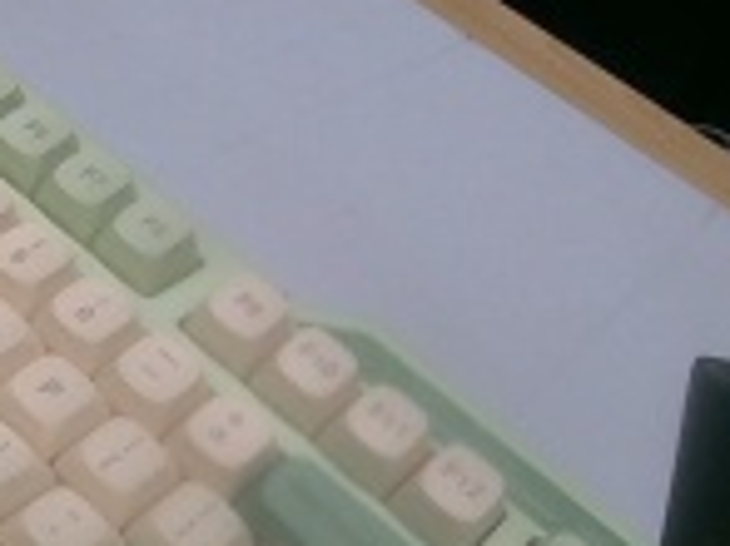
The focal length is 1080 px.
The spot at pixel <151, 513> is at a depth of 19 centimetres.
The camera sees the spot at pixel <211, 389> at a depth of 21 centimetres.
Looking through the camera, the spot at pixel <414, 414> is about 22 centimetres away.
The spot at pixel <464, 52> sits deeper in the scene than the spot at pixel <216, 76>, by 9 centimetres.
